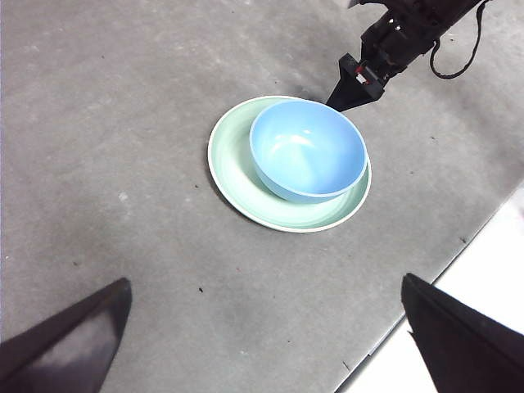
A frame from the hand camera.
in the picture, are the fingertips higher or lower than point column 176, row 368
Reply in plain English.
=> The fingertips are higher in the picture.
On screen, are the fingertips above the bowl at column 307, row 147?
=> No.
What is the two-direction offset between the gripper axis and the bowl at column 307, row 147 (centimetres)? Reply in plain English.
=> Move 4.9 cm right and 3.6 cm down.
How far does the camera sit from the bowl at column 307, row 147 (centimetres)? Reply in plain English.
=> It's about 47.4 cm away.
